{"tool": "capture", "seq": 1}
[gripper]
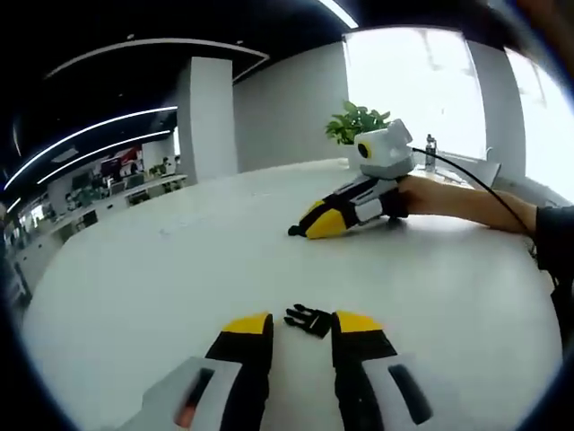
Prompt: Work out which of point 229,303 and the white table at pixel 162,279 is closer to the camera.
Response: point 229,303

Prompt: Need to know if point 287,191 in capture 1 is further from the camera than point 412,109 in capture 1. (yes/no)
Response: no

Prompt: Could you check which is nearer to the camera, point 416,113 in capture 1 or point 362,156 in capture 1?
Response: point 362,156 in capture 1

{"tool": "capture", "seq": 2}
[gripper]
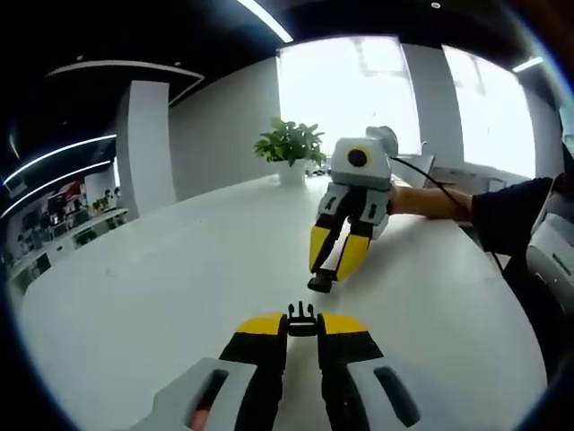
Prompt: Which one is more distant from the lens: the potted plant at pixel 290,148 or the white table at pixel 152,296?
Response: the potted plant

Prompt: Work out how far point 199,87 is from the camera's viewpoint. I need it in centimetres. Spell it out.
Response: two hundred twenty-two centimetres

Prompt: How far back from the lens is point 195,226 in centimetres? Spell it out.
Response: forty-three centimetres

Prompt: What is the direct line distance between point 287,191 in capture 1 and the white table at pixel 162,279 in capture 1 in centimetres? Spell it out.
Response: thirty-eight centimetres

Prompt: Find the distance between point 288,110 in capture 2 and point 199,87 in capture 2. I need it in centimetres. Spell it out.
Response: one hundred seventy-two centimetres

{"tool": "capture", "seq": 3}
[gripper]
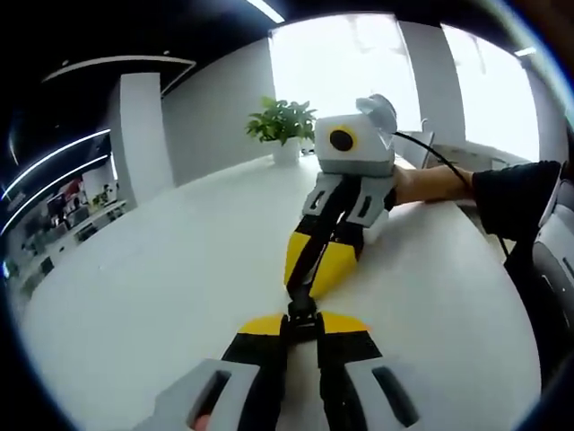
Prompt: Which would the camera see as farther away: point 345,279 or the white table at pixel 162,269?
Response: the white table at pixel 162,269

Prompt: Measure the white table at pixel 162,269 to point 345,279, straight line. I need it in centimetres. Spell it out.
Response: twenty-three centimetres

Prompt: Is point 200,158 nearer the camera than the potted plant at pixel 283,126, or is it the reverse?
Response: the potted plant at pixel 283,126

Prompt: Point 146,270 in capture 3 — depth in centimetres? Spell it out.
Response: twenty-one centimetres

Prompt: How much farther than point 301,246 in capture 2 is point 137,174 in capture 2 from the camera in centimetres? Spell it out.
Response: one hundred fifty centimetres

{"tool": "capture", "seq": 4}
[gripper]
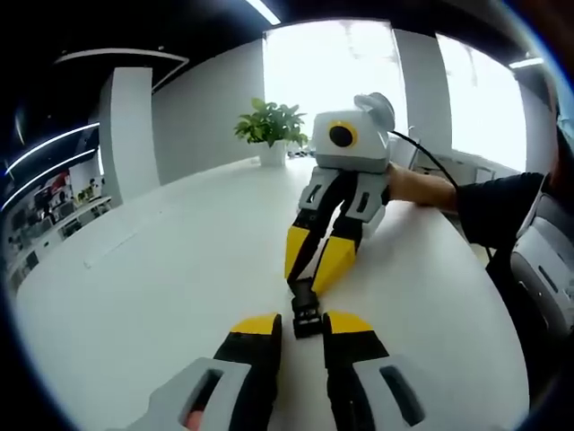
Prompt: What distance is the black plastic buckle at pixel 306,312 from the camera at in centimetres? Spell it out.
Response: twelve centimetres

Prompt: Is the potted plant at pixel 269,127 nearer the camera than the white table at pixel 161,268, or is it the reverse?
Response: the white table

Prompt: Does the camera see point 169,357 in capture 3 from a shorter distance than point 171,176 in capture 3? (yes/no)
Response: yes

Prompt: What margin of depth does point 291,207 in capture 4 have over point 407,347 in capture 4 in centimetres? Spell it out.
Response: twenty-six centimetres

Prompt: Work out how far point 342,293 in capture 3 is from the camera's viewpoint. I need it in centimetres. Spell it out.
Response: fifteen centimetres

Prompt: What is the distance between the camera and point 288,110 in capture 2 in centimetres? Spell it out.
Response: two hundred eight centimetres

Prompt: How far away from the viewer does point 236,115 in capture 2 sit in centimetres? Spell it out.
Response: two hundred twenty-four centimetres

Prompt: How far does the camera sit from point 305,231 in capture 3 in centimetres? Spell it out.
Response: eighteen centimetres

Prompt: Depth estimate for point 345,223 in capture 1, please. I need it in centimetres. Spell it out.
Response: twenty-three centimetres

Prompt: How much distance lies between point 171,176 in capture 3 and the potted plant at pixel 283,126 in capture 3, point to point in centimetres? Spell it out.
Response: two hundred thirty-seven centimetres

